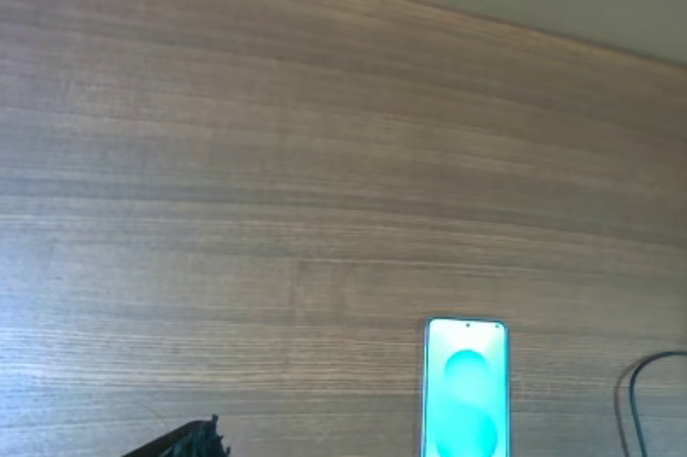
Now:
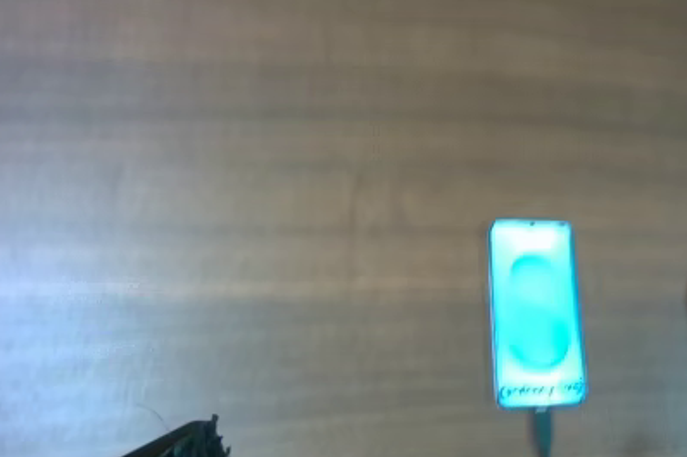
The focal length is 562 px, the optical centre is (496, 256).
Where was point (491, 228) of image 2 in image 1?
[428, 325]
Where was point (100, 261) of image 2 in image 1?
[21, 341]
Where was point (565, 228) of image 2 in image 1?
[501, 329]
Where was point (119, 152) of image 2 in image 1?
[55, 228]
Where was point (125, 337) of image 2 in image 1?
[38, 423]
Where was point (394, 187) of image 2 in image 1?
[336, 276]
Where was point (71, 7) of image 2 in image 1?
[20, 75]
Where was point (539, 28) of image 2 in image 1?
[493, 124]
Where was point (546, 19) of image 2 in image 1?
[500, 116]
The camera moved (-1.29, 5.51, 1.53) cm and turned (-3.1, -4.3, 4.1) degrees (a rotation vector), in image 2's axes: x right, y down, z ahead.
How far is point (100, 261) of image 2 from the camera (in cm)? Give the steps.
In image 1: (21, 341)
Lens distortion: too large to triangulate
Depth by eye ~ 38.2 cm
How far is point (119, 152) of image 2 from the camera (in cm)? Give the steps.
In image 1: (55, 228)
Lens distortion: small
With the camera's turn undone = (55, 228) rotated by (3.1, 4.3, -4.1) degrees = (117, 228)
Disparity in y = 228 - 152 = 76 px
Pixels from centre = 228 - 256 = -28 px
Depth = (focal length * move down - pixels from centre * move ahead) / disparity = (562 * 5.51 - (-28) * 1.53) / 76 = (3096.62 - (-42.84)) / 76 = 3139.46 / 76 = 41.3 cm
